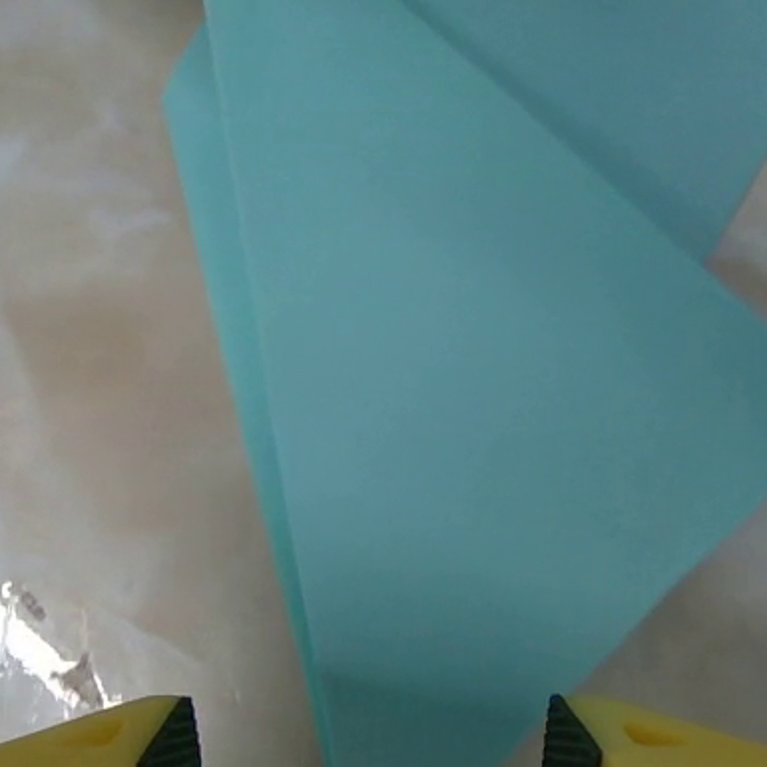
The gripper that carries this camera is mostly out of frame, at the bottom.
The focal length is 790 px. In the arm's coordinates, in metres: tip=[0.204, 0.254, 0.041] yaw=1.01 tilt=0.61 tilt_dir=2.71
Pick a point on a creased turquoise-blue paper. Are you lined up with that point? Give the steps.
Creased turquoise-blue paper: at (512, 411)
Spot straight below the gripper: (390, 691)
Offset right in the picture ~ 0.020 m
Offset up in the picture ~ 0.043 m
Picture right, in the arm's axes = (cos(yaw), sin(yaw)) = (cos(1.01), sin(1.01)) = (0.532, 0.847)
Picture up, in the arm's axes = (-sin(yaw), cos(yaw)) = (-0.847, 0.532)
Move = offset right * picture right + offset up * picture up = 0.020 * (0.532, 0.847) + 0.043 * (-0.847, 0.532) = (-0.026, 0.040) m
Target = tip + move = (0.204, 0.254) + (-0.026, 0.040) = (0.178, 0.294) m
Distance to move = sqrt((-0.026)**2 + 0.040**2) = 0.048 m
Lined up (within 0.02 m)? 0.048 >= 0.02, so no
